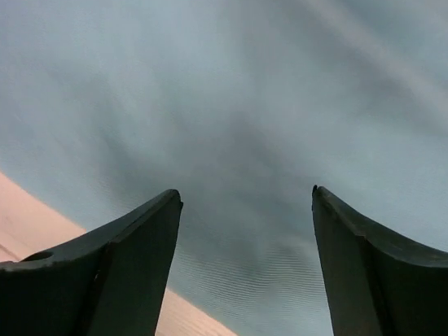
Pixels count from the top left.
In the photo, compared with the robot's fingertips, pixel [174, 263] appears lower.
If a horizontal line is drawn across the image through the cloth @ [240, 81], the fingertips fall below it.
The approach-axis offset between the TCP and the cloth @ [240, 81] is 0.07 meters.
